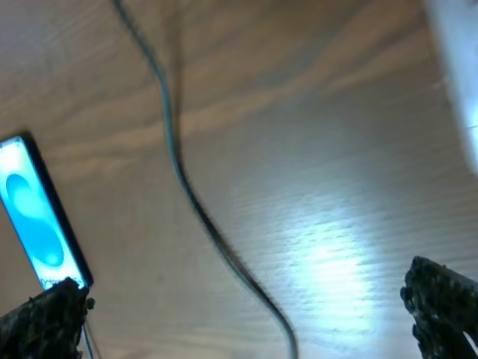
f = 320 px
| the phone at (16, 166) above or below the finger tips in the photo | above |
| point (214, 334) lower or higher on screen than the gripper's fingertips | lower |
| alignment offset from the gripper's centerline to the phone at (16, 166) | left: 0.20 m, then down: 0.04 m |
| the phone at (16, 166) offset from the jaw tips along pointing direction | 0.20 m |
